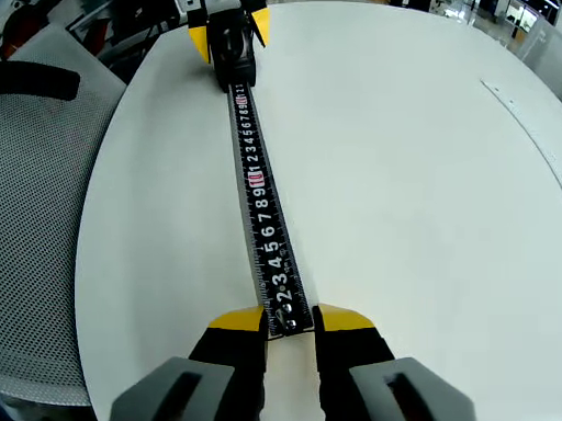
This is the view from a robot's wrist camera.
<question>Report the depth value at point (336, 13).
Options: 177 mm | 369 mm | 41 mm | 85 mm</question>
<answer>369 mm</answer>
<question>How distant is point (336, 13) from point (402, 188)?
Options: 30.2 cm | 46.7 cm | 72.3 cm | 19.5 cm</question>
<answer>46.7 cm</answer>
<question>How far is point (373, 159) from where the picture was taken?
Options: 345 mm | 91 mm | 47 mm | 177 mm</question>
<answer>177 mm</answer>
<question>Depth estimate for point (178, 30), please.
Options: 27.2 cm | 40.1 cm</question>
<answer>40.1 cm</answer>
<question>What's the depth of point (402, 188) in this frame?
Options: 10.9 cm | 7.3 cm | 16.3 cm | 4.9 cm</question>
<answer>16.3 cm</answer>
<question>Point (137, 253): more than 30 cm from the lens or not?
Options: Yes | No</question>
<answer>No</answer>
